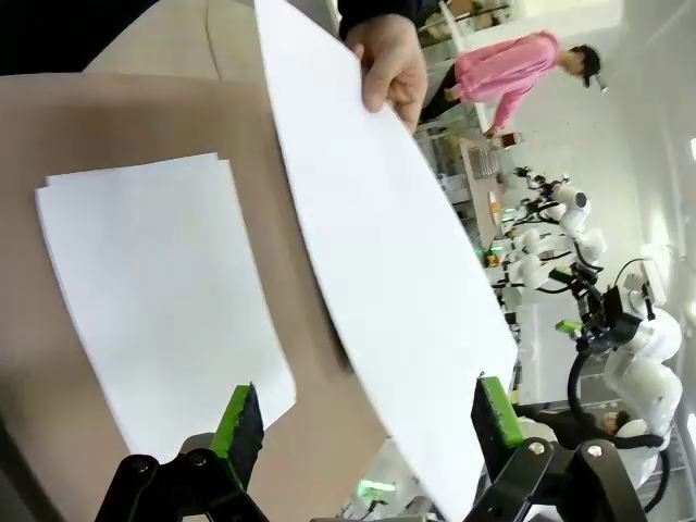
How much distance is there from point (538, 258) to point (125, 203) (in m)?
2.43

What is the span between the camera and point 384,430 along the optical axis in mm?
660

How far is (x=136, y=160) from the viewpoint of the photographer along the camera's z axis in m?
0.31

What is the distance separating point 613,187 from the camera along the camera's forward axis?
3992 millimetres

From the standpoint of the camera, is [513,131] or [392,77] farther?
[513,131]

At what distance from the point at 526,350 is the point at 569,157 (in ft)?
10.62

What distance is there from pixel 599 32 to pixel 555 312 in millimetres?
2608

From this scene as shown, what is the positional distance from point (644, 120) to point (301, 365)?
13.735ft

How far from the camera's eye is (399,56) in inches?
10.93

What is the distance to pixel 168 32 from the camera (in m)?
1.29

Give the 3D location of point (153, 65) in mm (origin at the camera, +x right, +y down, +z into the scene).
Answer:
(-785, -837, 1235)

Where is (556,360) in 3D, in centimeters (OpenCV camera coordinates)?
(122.3, 48.9, 212.9)

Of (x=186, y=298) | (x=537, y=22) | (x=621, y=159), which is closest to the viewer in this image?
(x=186, y=298)

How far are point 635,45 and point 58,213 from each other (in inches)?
156.74

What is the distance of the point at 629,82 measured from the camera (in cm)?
291.6

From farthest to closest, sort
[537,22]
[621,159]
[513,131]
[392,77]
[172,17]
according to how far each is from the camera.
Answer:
1. [513,131]
2. [621,159]
3. [537,22]
4. [172,17]
5. [392,77]

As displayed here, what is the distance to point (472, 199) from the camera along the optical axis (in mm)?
1953

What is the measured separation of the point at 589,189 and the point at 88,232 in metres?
5.15

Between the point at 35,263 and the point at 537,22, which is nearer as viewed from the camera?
the point at 35,263

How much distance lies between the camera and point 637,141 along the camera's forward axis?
3340 millimetres

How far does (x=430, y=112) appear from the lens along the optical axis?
2392 millimetres

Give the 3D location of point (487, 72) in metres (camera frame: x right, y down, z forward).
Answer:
(0.803, -1.252, 2.044)

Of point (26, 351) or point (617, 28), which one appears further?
point (617, 28)
